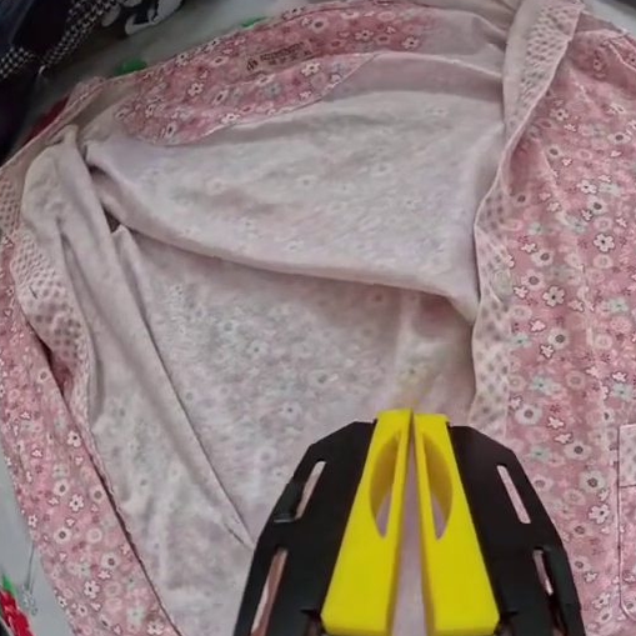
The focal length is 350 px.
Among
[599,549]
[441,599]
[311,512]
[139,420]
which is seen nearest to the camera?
[441,599]

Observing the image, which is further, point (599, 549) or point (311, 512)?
point (599, 549)

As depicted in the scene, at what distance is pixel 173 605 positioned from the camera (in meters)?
0.151

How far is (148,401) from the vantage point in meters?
0.184

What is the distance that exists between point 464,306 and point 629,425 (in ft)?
0.333

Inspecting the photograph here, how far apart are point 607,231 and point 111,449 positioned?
297mm

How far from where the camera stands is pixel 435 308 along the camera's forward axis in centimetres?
15.2

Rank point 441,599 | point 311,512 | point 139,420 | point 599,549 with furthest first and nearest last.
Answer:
1. point 139,420
2. point 599,549
3. point 311,512
4. point 441,599

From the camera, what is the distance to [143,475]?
0.176 m

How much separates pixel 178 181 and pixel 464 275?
0.597 ft

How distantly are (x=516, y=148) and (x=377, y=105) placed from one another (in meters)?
0.085

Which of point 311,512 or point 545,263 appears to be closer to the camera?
point 311,512

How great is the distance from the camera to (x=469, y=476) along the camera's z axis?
0.078m

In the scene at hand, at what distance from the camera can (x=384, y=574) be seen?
57 millimetres

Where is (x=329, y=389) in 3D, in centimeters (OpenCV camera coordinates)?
(0.5, 3.2, 16.2)

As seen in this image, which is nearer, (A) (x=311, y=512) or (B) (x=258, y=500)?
(A) (x=311, y=512)

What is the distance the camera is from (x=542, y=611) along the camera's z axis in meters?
0.040

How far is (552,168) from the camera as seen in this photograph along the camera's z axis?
15.9 cm

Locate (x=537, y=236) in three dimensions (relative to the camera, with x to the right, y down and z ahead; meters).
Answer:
(0.102, -0.045, 0.148)

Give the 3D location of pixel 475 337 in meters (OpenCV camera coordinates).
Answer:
(0.065, 0.007, 0.138)

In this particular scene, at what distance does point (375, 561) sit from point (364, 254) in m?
0.131

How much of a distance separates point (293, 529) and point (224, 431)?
0.349 ft

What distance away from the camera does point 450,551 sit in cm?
5.9
